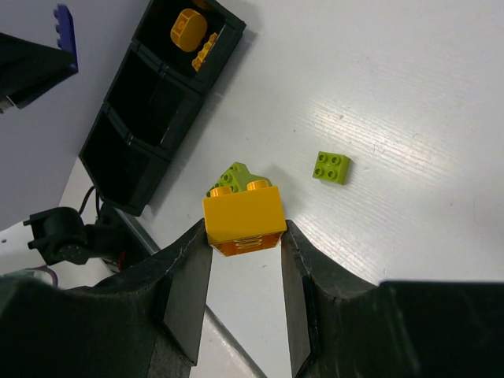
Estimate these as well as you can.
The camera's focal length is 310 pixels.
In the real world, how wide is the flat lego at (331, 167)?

3.7 centimeters

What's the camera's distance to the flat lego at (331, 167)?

34.5 centimeters

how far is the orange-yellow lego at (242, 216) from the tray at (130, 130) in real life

43.5 centimeters

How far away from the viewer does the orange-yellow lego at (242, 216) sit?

12.4 centimeters

